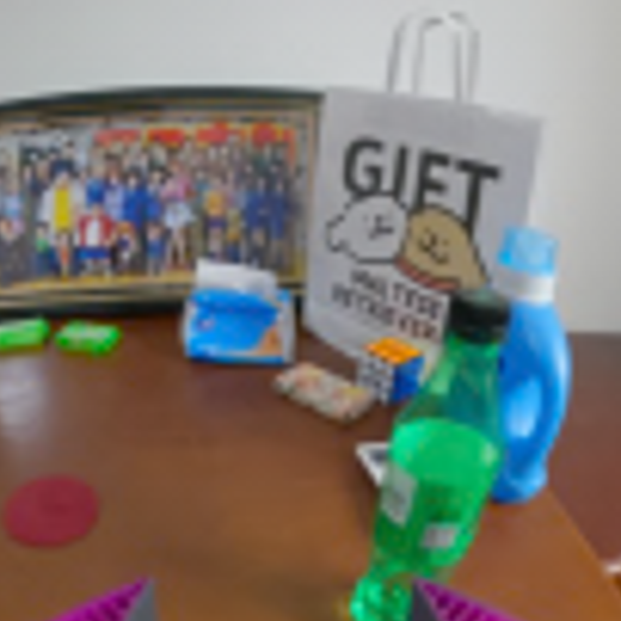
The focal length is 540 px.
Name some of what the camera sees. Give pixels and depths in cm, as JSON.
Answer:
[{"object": "red coaster-like disc", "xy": [52, 507], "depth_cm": 41.3}, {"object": "tissue pack", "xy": [236, 310], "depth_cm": 69.0}, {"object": "blue bottle", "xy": [531, 365], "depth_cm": 44.3}, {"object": "green bottle", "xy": [439, 501], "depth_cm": 25.7}, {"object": "white gift bag", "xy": [427, 218], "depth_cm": 61.4}]

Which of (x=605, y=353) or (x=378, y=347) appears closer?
(x=378, y=347)

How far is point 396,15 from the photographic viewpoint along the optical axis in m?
0.816

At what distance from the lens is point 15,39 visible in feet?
2.275

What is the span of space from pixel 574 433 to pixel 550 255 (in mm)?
401

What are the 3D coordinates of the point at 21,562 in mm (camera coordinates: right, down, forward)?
(-231, 194, 348)

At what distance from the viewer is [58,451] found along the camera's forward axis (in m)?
0.489

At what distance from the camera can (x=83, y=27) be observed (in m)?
0.717

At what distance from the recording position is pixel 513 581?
379 mm

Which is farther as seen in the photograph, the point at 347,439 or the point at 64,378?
the point at 64,378

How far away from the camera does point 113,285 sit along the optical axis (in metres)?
0.797

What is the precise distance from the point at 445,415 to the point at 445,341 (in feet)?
0.119

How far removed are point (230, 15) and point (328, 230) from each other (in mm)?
402

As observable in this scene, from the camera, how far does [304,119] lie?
2.677 feet

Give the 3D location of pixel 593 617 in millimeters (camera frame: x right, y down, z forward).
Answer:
(234, 236, 335)

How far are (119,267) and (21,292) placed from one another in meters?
0.168

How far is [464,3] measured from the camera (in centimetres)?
82.2
